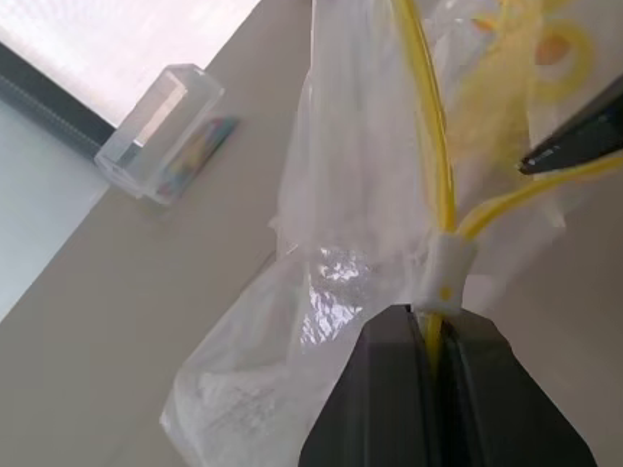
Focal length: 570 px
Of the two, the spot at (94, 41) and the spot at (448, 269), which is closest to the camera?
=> the spot at (448, 269)
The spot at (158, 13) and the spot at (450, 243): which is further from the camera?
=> the spot at (158, 13)
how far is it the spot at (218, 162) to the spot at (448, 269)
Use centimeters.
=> 37.1 centimeters
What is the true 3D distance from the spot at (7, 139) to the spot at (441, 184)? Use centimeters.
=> 86.6 centimeters
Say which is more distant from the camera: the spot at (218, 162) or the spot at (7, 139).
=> the spot at (7, 139)
